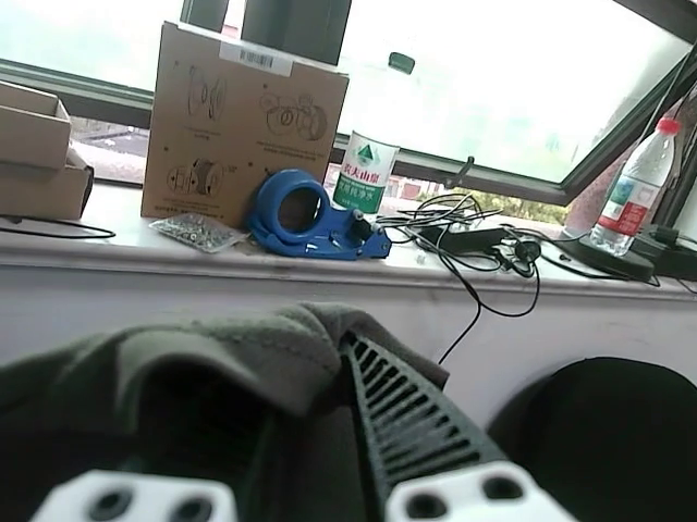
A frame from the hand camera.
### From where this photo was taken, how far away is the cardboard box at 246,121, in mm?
498 millimeters

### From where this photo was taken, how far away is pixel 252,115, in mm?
498 millimeters

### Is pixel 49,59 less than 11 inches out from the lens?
no

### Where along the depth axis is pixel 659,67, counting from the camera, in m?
1.004 meters

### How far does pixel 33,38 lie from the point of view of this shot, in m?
0.625 meters

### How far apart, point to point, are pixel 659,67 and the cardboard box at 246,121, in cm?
92.1 centimeters

